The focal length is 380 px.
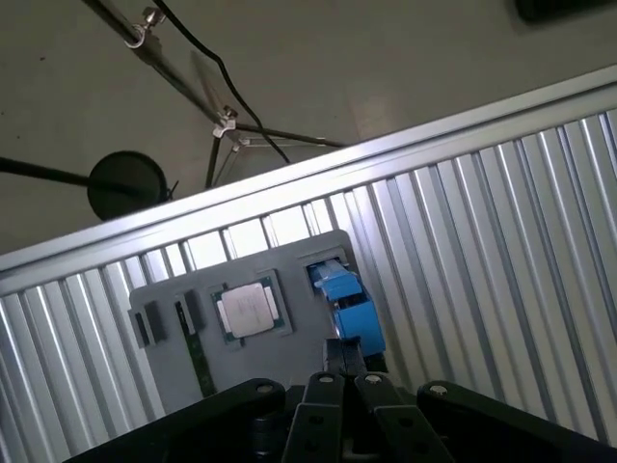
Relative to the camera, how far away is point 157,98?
46.40 inches

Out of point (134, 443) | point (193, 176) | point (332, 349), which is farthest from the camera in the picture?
point (193, 176)

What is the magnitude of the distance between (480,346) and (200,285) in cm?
26.3

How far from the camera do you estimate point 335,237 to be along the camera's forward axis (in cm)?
34.9

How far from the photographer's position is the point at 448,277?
1.151ft

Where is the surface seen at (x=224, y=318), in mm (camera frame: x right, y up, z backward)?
(-73, -72, -333)

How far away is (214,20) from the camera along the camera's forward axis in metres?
1.194

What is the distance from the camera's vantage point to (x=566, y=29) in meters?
1.162

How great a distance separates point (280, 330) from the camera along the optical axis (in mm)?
338

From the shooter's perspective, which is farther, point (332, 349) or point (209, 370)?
point (209, 370)

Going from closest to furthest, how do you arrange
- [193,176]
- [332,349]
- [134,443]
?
1. [134,443]
2. [332,349]
3. [193,176]

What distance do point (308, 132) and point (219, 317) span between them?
3.028 ft

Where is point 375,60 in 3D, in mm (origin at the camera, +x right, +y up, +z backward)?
(208, 546, -1176)

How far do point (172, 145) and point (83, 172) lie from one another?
292mm

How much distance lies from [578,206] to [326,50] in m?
1.015

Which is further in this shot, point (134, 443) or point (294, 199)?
point (294, 199)

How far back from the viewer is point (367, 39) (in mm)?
1180

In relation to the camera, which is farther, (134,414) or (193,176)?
(193,176)

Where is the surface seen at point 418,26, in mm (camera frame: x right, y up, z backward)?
(345, 654, -1178)

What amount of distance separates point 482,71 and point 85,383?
1279mm

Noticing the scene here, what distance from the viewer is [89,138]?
1.179m

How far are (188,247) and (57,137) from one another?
1111mm

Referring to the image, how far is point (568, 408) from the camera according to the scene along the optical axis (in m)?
0.347
